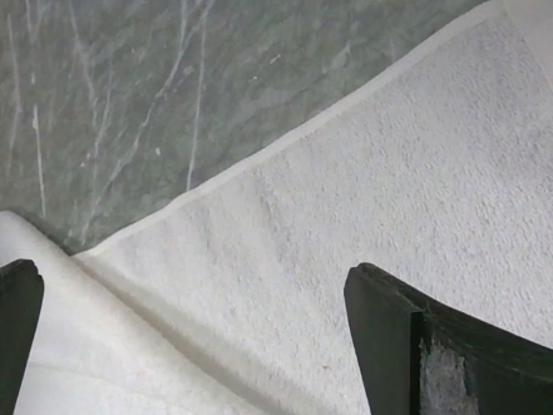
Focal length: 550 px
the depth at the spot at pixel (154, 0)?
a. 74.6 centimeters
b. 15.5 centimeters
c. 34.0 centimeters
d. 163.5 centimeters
c. 34.0 centimeters
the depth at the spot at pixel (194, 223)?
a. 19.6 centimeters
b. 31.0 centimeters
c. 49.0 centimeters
b. 31.0 centimeters
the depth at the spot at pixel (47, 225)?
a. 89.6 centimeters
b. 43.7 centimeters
b. 43.7 centimeters
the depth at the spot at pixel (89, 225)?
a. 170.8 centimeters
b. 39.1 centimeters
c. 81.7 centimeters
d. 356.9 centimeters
b. 39.1 centimeters
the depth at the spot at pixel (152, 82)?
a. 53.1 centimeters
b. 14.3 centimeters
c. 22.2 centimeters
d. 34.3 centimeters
d. 34.3 centimeters
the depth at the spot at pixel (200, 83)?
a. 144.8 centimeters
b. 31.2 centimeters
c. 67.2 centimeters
b. 31.2 centimeters
